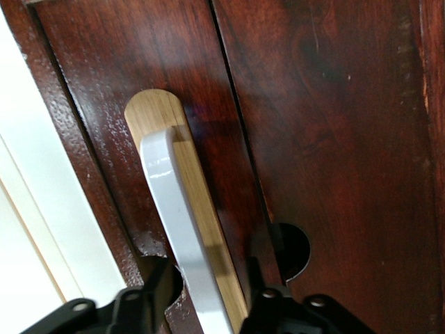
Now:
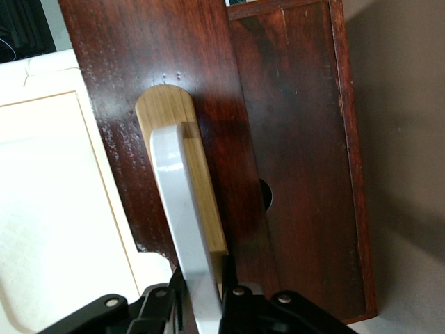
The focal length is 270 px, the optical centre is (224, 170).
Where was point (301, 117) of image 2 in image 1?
[357, 119]
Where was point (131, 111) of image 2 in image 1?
moved
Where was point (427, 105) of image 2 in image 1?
out of view
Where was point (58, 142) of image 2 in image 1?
out of view
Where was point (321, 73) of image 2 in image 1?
[394, 39]
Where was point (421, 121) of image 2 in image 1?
out of view
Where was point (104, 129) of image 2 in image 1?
moved
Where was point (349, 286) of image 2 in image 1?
out of view
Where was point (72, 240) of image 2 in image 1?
out of view
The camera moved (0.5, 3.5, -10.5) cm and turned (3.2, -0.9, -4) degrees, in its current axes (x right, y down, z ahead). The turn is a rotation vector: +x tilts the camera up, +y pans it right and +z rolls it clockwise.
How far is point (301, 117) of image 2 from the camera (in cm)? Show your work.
In image 1: (357, 119)
Lens distortion: small
With the camera's turn undone = (357, 119) rotated by (-3.2, 0.9, 4) degrees = (364, 144)
Disparity in x = 364 - 301 = 63 px
Pixels from centre = 364 - 224 = 140 px
Depth = (focal length × move right - pixels from centre × move ahead) / disparity = (270 × 0.5 - 140 × (-10.5)) / 63 = (135 - (-1470)) / 63 = 1605 / 63 = 25.5 cm
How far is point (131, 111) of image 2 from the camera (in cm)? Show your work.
In image 1: it moved, so can't triangulate
Estimated depth ≈ 13.8 cm
